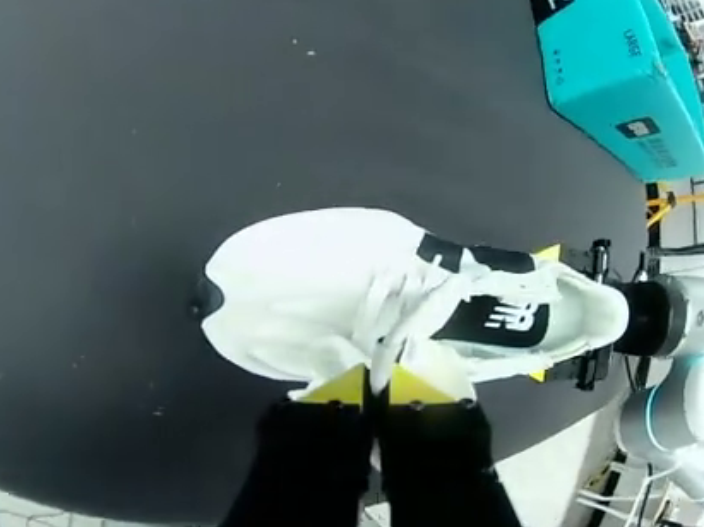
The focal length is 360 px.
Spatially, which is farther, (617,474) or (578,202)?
(617,474)

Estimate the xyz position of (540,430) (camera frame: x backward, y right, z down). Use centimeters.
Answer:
(-35.4, 21.9, 20.3)

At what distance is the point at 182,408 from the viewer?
0.19m

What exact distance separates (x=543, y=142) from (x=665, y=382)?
354 millimetres

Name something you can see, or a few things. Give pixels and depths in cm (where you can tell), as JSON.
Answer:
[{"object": "white tongue", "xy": [393, 322]}, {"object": "teal shoebox", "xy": [614, 40], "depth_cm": 25.9}]

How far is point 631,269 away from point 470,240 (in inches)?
16.30

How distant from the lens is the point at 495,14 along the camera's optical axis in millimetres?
323

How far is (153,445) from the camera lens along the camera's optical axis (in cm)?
18.1

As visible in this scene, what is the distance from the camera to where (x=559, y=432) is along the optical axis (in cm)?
37.8

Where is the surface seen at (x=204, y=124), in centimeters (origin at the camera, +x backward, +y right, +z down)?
(-19.8, -9.2, -8.4)

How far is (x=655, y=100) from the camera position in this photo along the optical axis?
26.6 centimetres

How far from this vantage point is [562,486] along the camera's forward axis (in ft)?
5.99

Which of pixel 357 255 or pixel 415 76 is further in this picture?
pixel 415 76

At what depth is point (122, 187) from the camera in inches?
6.96

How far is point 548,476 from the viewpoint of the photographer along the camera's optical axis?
1.72m

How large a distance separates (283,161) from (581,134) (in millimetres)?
408

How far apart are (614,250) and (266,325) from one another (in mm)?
509

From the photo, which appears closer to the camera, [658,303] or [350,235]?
[350,235]
